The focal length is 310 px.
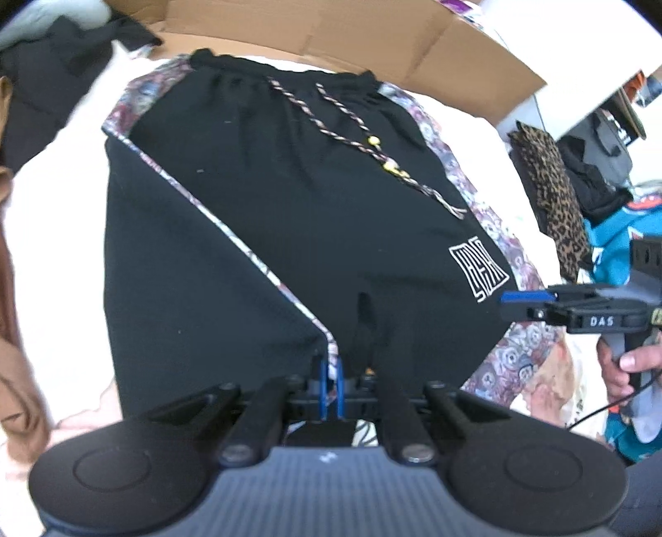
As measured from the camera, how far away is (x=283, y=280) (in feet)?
0.88

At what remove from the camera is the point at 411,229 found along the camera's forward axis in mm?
349

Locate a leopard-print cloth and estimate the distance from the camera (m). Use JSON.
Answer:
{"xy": [550, 194], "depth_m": 0.455}

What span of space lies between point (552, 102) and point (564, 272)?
375 millimetres

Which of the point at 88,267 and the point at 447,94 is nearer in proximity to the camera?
the point at 88,267

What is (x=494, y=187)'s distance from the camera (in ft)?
1.62

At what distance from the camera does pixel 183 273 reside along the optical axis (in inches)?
8.80

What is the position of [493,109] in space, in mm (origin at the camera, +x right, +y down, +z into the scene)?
(341, -355, 502)

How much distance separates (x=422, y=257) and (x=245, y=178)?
210mm

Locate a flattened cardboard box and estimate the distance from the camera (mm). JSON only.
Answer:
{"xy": [331, 37], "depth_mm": 438}

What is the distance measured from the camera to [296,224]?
0.967 ft

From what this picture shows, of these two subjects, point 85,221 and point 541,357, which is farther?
point 541,357

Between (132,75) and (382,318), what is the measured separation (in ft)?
1.49

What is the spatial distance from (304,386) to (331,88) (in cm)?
41.9

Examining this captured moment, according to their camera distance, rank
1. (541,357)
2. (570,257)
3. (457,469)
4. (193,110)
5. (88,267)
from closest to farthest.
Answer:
1. (457,469)
2. (88,267)
3. (193,110)
4. (541,357)
5. (570,257)

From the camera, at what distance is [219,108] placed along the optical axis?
0.987 feet

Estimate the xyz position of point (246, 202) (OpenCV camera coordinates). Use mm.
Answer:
(-80, -75, 282)

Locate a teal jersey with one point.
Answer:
(612, 244)

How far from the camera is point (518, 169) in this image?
0.53 metres

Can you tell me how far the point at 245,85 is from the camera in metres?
0.33
